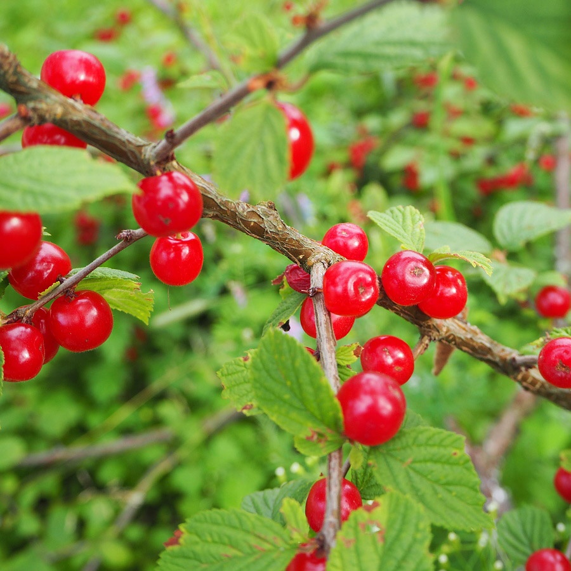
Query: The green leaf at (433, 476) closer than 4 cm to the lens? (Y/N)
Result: N.
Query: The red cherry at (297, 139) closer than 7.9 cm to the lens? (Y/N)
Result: N.
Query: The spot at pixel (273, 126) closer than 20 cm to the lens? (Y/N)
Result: Y.
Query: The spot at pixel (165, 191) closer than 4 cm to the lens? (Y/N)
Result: N.
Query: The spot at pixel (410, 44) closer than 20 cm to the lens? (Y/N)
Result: Y.
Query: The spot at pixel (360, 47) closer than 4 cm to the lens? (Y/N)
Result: N.
